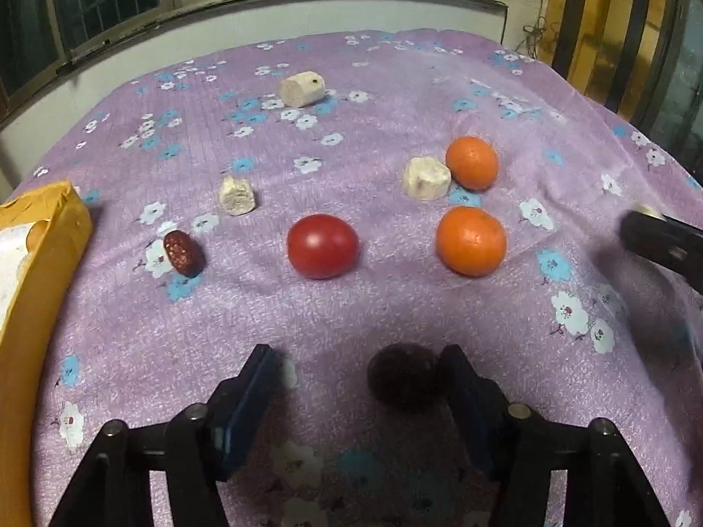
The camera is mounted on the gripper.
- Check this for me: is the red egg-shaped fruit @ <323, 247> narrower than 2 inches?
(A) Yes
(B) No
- A
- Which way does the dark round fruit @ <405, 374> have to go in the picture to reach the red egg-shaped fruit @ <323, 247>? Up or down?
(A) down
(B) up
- B
